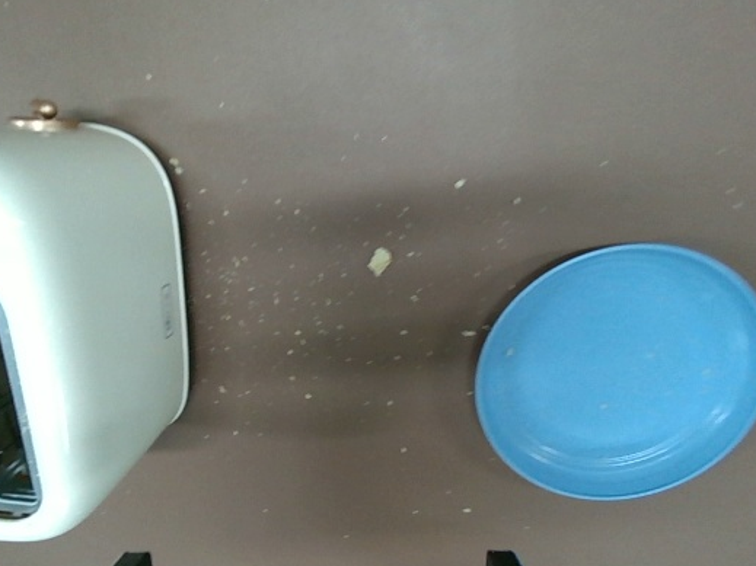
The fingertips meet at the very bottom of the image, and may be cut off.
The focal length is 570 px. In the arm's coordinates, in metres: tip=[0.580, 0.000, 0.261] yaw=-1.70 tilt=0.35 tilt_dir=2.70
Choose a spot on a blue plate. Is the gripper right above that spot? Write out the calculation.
Blue plate: pixel (627, 370)
Spot straight below the gripper: (384, 283)
Offset right in the image ≈ 0.176 m
Offset up in the image ≈ -0.060 m
Image right, in the arm's axes = (cos(yaw), sin(yaw)) = (cos(-1.70), sin(-1.70)) = (-0.129, -0.992)
Image up, in the arm's axes = (-sin(yaw), cos(yaw)) = (0.992, -0.129)
Move = offset right · image right + offset up · image up = 0.176 · (-0.129, -0.992) + (-0.060) · (0.992, -0.129) = (-0.082, -0.167) m
Target = tip + move = (0.580, 0.000) + (-0.082, -0.167) = (0.498, -0.167) m
Length of the move = √((-0.082)² + (-0.167)²) = 0.186 m
Lined up (within 0.02 m)? 0.186 ≥ 0.02, so no
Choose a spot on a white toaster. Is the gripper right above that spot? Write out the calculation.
White toaster: pixel (34, 329)
Spot straight below the gripper: (384, 283)
Offset right in the image ≈ -0.158 m
Offset up in the image ≈ 0.025 m (measured in the arm's xy plane; from this camera angle, the point appears below the landing spot)
Image right, in the arm's axes = (cos(yaw), sin(yaw)) = (cos(-1.70), sin(-1.70)) = (-0.129, -0.992)
Image up, in the arm's axes = (-sin(yaw), cos(yaw)) = (0.992, -0.129)
Move = offset right · image right + offset up · image up = -0.158 · (-0.129, -0.992) + 0.025 · (0.992, -0.129) = (0.045, 0.154) m
Target = tip + move = (0.580, 0.000) + (0.045, 0.154) = (0.625, 0.154) m
Length of the move = √(0.045² + 0.154²) = 0.160 m
Lined up (within 0.02 m)? 0.160 ≥ 0.02, so no
